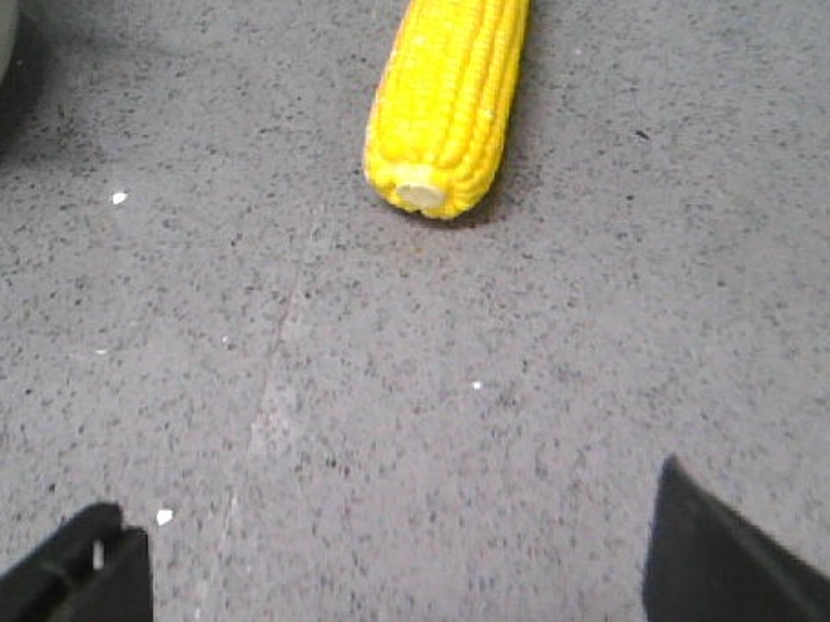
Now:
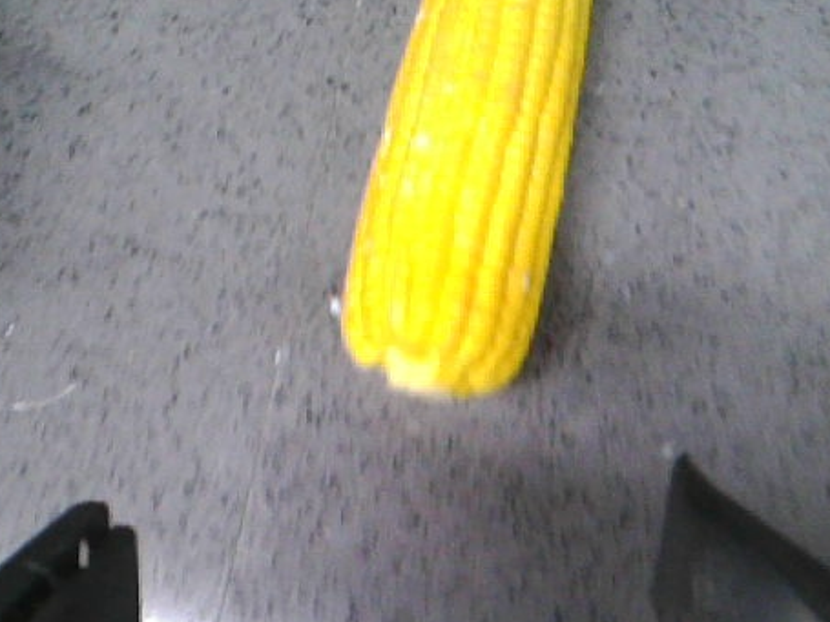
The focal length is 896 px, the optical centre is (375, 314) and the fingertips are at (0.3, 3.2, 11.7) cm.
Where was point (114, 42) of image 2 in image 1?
[202, 38]
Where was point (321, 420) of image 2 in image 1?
[347, 248]
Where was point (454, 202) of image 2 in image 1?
[440, 67]
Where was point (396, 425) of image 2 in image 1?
[402, 250]
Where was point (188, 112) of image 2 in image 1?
[254, 74]
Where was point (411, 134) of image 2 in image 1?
[410, 39]
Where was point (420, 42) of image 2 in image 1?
[415, 1]
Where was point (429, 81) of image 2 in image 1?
[422, 12]
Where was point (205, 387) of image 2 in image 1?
[261, 229]
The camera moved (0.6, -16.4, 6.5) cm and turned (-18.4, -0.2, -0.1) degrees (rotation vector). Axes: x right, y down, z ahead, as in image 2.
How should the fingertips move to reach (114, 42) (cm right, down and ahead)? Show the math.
In image 1: (202, 38)
Lens distortion: small
With the camera's turn undone = (202, 38) rotated by (18.4, 0.2, 0.1) degrees = (176, -326)
Shift in y = -326 − 42 = -368 px
Pixels from centre = -326 − 314 = -640 px
Depth = (focal length × move down − pixels from centre × move ahead) / shift = (896 × (-16.4) − (-640) × 6.5) / (-368) = (-14694.4 − (-4160)) / (-368) = -10534.4 / (-368) = 28.6 cm
Right of the camera = (x − centre x) × depth / focal length = (114 − 375) × 28.6 / 896 = -8.3 cm
Down from the camera = (y − centre y) × depth / focal length = (42 − 314) × 28.6 / 896 = -8.7 cm
From the fingertips = (right, down, depth) − fingertips = (-8.3, -8.7, 28.6) − (0.3, 3.2, 11.7) = (-8.6, -11.9, 16.9) cm
If I closed now, would that point be between the fingertips? no
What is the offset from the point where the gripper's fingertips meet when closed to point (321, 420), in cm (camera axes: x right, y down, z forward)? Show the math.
In image 1: (347, 248)
Lens distortion: small
With the camera's turn undone = (347, 248) rotated by (18.4, 0.2, 0.1) degrees = (348, -59)
Shift in y = -59 − 420 = -479 px
Pixels from centre = -59 − 314 = -373 px
Depth = (focal length × move down − pixels from centre × move ahead) / shift = (896 × (-16.4) − (-373) × 6.5) / (-479) = (-14694.4 − (-2424.5)) / (-479) = -12269.9 / (-479) = 25.6 cm
Right of the camera = (x − centre x) × depth / focal length = (321 − 375) × 25.6 / 896 = -1.5 cm
Down from the camera = (y − centre y) × depth / focal length = (420 − 314) × 25.6 / 896 = 3.0 cm
From the fingertips = (right, down, depth) − fingertips = (-1.5, 3.0, 25.6) − (0.3, 3.2, 11.7) = (-1.8, -0.2, 13.9) cm
If I closed now, would that point be between the fingertips? no
